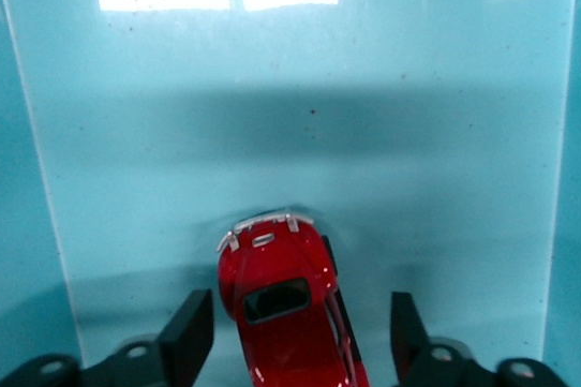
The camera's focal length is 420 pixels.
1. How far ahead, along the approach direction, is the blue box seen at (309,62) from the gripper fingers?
0.9 cm
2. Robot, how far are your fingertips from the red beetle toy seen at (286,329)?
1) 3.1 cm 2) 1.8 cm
2
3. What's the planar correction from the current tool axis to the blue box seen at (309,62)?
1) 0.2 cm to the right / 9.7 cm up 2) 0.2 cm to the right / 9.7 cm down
1
